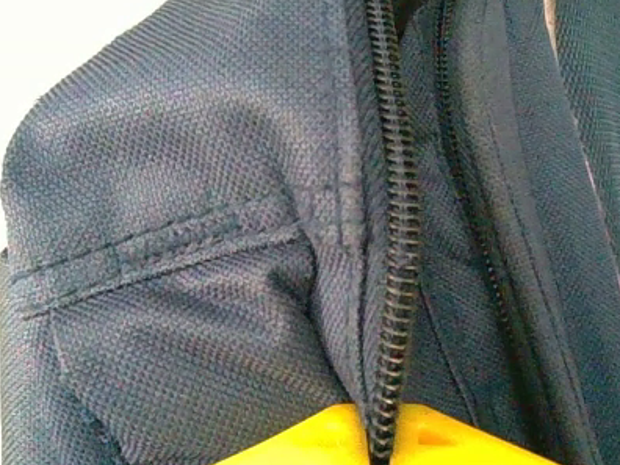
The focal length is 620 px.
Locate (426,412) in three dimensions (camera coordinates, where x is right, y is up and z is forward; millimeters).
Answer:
(17, -26, 88)

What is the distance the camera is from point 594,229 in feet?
0.460

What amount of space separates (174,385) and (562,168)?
0.098m

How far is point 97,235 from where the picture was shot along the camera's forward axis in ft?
0.329

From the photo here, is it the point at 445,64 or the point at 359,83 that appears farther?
the point at 445,64

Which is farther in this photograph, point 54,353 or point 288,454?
point 54,353

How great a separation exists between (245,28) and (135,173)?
1.11 inches

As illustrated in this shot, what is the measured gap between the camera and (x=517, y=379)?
0.128 meters

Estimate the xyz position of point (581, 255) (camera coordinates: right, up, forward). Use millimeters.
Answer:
(63, -5, 137)

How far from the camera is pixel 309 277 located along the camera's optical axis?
9.4 centimetres

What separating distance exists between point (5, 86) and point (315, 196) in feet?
0.667

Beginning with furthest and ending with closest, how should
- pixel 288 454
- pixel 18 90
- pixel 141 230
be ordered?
pixel 18 90 → pixel 141 230 → pixel 288 454

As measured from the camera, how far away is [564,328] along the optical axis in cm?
12.8

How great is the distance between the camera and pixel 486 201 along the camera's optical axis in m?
0.126

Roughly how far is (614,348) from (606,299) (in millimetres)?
11

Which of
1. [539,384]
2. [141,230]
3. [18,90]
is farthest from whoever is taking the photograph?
[18,90]

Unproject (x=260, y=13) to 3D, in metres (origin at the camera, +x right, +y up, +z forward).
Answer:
(-0.008, 0.034, 0.096)

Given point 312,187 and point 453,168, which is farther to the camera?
point 453,168

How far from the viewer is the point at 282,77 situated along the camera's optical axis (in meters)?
0.091

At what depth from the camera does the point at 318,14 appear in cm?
9.3

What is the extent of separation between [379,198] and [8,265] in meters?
0.063

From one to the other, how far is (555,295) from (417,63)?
59 millimetres

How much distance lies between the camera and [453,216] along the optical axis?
0.128 meters
